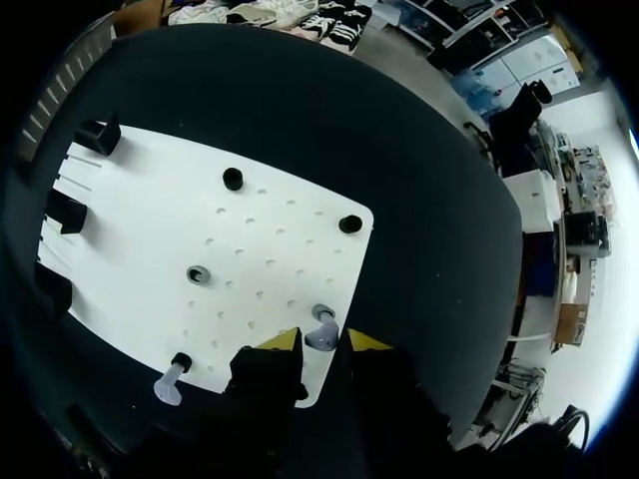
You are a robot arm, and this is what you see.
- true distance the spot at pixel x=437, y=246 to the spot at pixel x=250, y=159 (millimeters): 179
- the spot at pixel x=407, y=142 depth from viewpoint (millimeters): 180
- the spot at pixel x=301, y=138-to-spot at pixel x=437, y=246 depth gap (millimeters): 41
